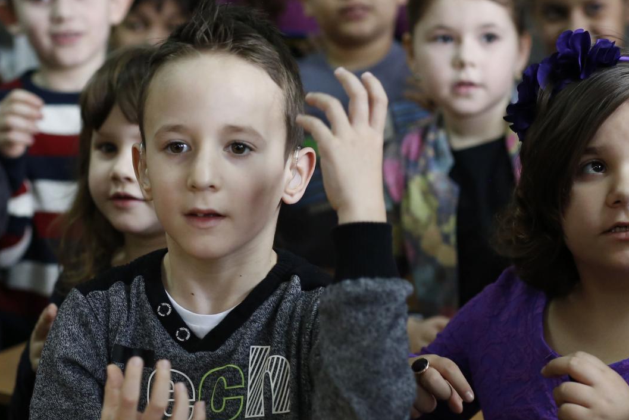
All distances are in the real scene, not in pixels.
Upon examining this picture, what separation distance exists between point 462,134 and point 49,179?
84 centimetres

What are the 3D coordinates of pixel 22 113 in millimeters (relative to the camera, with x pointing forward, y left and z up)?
(2534, 563, 186)

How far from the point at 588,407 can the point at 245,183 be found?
0.42 meters

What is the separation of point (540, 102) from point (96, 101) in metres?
0.75

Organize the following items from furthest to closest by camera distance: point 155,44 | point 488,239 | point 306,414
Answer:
point 488,239, point 155,44, point 306,414

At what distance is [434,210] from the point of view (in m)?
2.44

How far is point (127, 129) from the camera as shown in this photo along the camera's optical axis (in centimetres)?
207

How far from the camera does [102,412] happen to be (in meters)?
1.30

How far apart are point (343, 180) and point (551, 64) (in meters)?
0.46

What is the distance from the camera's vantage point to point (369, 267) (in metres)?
1.27

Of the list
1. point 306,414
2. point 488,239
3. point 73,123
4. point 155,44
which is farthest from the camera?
point 73,123

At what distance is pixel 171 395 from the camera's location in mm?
1490

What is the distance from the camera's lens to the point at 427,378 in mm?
1519

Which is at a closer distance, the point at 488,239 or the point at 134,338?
the point at 134,338

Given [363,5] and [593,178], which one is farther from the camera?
[363,5]

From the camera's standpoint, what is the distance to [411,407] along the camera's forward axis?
1317 millimetres

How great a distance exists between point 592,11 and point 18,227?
1.29 meters

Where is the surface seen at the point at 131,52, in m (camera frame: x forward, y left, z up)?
(2.07, 0.29, 0.25)

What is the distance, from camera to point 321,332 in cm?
131

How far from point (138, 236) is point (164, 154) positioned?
2.16 ft

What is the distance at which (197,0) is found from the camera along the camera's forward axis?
131 inches

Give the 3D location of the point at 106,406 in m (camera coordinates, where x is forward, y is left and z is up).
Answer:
(1.25, 0.20, -0.19)

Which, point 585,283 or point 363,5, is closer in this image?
point 585,283
